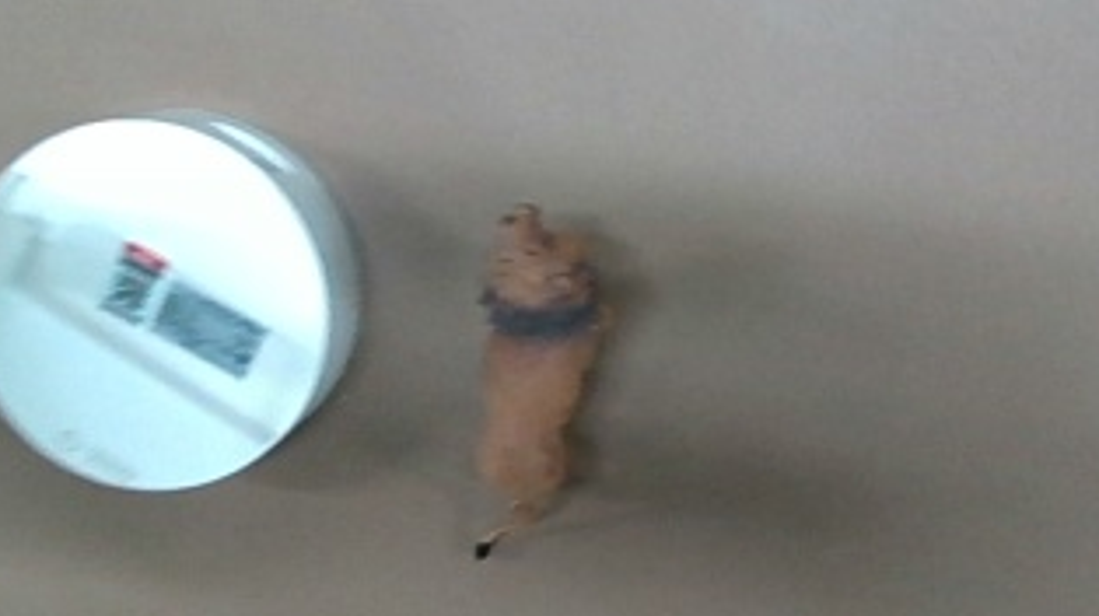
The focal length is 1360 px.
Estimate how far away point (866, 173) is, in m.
0.43
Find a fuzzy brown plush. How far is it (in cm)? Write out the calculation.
Position in the image: (544, 313)
Endpoints: (486, 381), (587, 383)
Size in pixels = sqrt((587 - 486)**2 + (383 - 381)**2) = 101 px
Real size ~ 2.9 cm
Depth = focal length * real size / size in pixels = 1360 * 2.9 / 101 = 39.0 cm
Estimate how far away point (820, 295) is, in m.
0.43
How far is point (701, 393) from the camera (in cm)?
44.2
